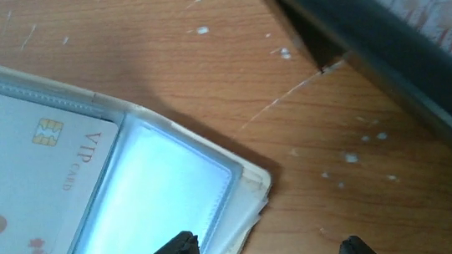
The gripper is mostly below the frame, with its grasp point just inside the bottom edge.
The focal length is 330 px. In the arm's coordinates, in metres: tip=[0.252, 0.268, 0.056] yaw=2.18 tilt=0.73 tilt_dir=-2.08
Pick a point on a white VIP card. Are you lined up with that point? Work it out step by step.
White VIP card: at (54, 151)
Going straight down, the gripper lands at: (311, 230)
Gap right in the image ≈ -0.099 m
Gap up in the image ≈ 0.034 m
Image right, in the arm's axes = (cos(yaw), sin(yaw)) = (cos(2.18), sin(2.18)) = (-0.572, 0.820)
Image up, in the arm's axes = (-sin(yaw), cos(yaw)) = (-0.820, -0.572)
Move = gap right × image right + gap up × image up = -0.099 × (-0.572, 0.820) + 0.034 × (-0.820, -0.572) = (0.029, -0.101) m
Goal = tip + move = (0.252, 0.268) + (0.029, -0.101) = (0.281, 0.167) m
Length of the move = √(0.029² + (-0.101)²) = 0.105 m
Lined up (within 0.02 m)? 0.105 ≥ 0.02, so no
